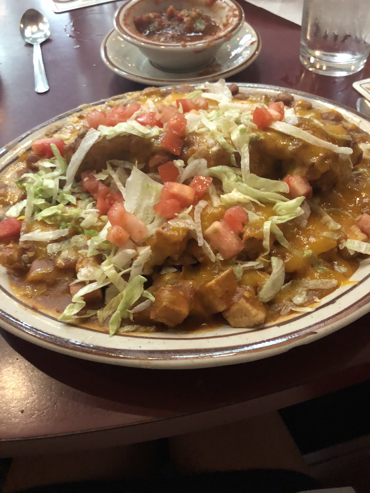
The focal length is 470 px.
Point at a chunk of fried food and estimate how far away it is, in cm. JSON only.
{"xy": [171, 304], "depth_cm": 25.3}
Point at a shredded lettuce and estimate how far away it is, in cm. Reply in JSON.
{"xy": [308, 137], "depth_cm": 29.2}
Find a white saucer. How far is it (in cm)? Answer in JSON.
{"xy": [156, 77], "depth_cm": 46.9}
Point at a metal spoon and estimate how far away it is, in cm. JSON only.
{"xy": [36, 37], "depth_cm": 58.4}
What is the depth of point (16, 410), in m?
0.257
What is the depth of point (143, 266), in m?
0.277
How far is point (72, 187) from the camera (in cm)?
32.8
